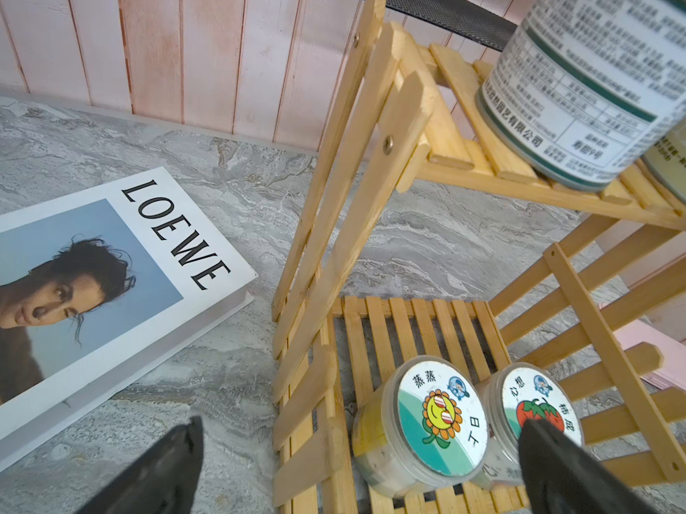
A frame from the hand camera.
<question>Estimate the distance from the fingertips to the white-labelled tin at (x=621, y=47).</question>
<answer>13.7 centimeters</answer>
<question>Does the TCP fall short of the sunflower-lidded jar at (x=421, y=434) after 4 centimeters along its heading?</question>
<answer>yes</answer>
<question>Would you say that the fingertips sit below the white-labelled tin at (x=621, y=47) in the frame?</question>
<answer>yes</answer>
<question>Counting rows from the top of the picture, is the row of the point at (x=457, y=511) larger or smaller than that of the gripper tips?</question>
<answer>larger</answer>
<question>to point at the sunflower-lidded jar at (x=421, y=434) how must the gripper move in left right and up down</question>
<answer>right: 4.1 centimeters, down: 12.6 centimeters</answer>
